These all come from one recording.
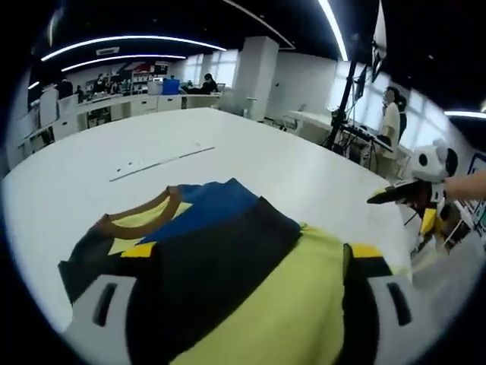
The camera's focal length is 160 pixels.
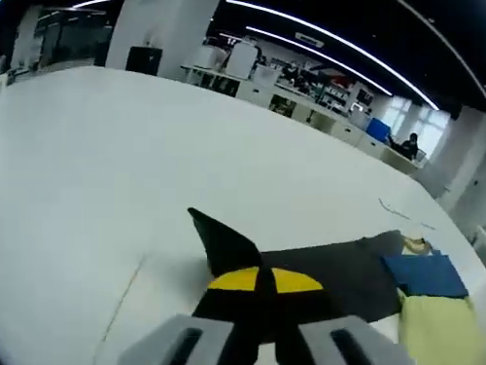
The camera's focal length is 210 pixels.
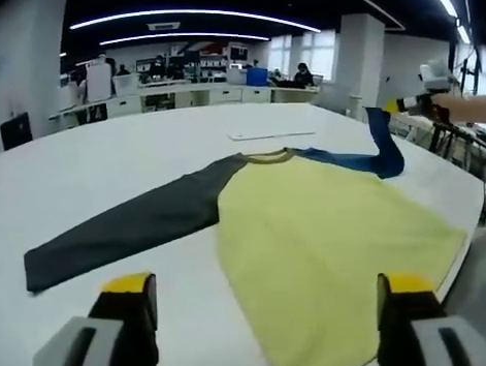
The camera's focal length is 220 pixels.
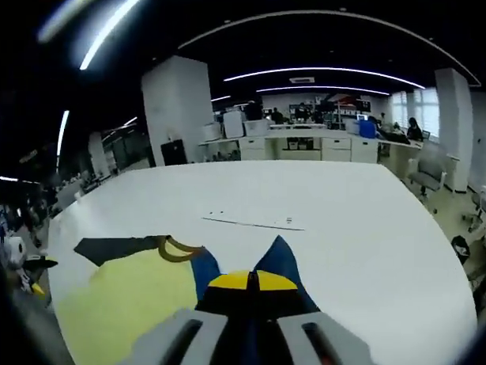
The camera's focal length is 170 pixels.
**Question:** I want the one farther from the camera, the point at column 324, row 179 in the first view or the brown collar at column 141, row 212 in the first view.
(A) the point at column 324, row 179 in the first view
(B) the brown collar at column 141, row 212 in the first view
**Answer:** A

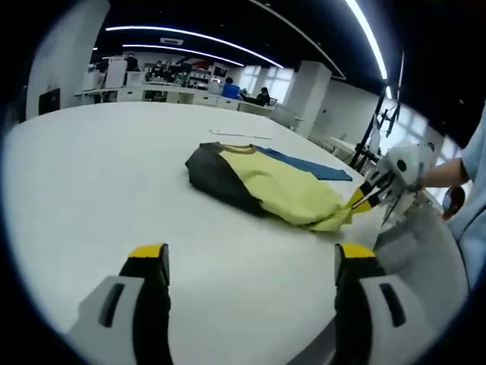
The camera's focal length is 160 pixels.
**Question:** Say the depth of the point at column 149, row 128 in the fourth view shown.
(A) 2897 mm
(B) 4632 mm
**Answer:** A

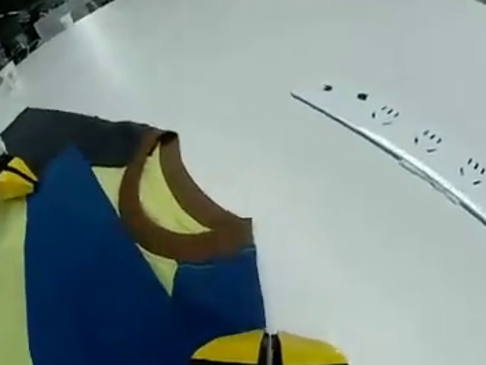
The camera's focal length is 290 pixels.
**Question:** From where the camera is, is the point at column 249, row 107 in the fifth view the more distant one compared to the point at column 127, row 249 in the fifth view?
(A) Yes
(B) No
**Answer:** A

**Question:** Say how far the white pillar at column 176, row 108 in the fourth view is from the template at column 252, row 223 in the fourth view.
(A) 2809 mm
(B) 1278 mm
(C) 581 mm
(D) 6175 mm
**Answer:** A

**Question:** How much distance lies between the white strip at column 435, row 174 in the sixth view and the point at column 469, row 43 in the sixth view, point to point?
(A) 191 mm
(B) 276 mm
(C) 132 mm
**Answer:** B

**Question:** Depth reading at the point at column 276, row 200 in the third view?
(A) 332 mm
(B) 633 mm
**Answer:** A

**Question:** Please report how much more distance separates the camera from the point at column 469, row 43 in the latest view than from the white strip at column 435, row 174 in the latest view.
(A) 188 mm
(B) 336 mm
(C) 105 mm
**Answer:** C

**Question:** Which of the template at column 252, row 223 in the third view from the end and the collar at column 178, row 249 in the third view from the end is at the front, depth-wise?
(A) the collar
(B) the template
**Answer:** A

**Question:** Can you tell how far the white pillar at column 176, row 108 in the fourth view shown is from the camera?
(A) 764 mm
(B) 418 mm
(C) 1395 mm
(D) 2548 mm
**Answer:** D

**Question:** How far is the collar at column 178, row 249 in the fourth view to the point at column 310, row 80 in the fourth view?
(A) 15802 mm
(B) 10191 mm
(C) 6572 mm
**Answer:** C

